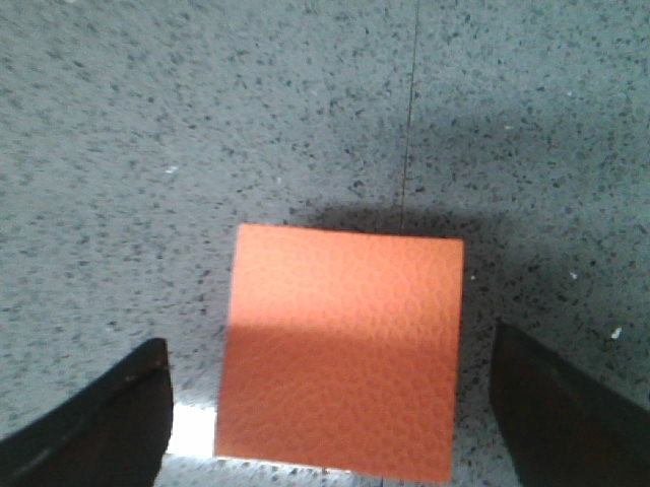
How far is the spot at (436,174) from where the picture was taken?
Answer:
0.20 meters
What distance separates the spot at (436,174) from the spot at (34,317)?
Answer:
0.17 meters
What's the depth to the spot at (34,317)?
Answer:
0.20 meters
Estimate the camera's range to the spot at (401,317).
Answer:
0.13 meters
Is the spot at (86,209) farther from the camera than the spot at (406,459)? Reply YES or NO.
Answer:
YES
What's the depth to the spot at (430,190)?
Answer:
0.19 meters
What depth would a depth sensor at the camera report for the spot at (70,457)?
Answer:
0.07 meters
